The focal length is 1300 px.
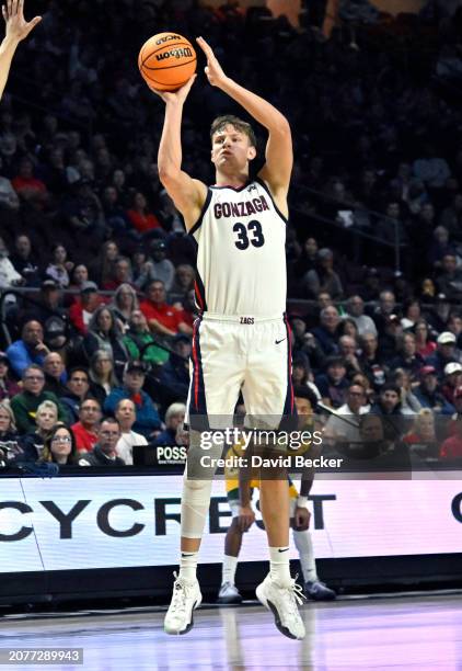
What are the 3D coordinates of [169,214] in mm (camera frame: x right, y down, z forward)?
(-845, -1653, 17766)

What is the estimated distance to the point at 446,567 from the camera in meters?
11.6

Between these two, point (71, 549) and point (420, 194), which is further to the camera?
point (420, 194)

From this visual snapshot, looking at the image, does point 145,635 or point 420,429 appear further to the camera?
point 420,429

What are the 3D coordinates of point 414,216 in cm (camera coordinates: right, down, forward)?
(291, -189, 2064)

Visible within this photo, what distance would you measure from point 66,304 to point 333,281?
15.2 feet

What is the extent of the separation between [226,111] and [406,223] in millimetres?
3335

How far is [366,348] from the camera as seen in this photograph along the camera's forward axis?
16.5 meters

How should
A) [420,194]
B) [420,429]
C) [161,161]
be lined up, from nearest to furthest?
[161,161] → [420,429] → [420,194]

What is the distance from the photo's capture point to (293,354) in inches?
601

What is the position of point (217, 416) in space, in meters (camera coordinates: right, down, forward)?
(-0.07, 0.44, 7.10)

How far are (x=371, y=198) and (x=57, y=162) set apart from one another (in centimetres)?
592

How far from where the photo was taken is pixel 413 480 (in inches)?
457

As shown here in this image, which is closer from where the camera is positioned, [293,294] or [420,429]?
[420,429]

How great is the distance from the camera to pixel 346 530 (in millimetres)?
11336

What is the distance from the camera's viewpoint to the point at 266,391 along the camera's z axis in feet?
23.4

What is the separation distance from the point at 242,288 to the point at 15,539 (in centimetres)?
403

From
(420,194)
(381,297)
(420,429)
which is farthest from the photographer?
(420,194)

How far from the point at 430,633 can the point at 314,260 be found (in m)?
11.1

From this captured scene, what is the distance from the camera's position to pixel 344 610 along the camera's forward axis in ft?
31.9

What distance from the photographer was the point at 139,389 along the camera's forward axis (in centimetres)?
1358

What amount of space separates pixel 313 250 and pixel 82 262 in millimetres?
3954

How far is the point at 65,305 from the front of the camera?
1483 cm
